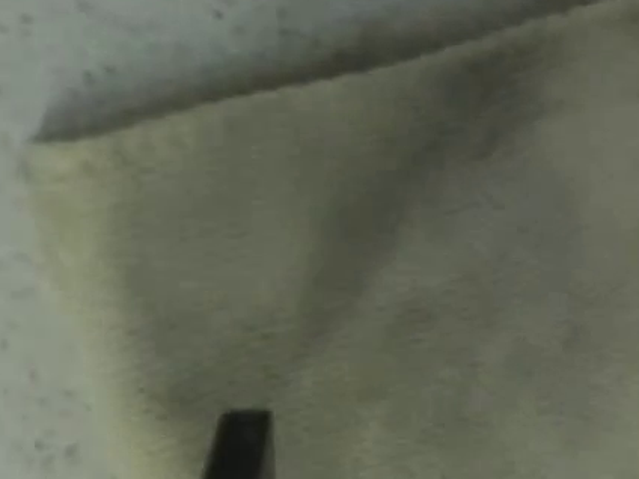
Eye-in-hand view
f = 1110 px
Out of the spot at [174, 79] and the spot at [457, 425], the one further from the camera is the spot at [457, 425].
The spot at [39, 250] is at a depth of 19.1 cm.
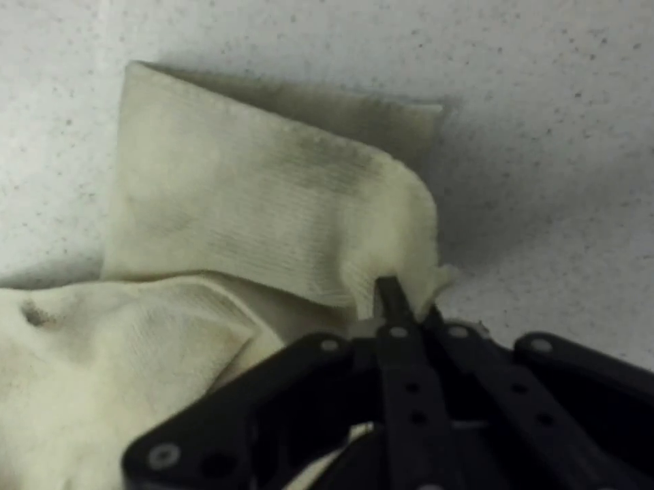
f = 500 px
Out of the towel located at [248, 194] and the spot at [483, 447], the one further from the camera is the towel located at [248, 194].
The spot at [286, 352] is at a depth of 11.8 cm.
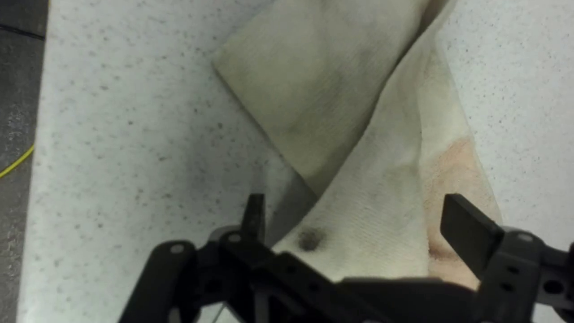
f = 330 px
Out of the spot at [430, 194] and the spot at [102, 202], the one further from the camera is the spot at [430, 194].
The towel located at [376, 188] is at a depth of 17.5 cm.
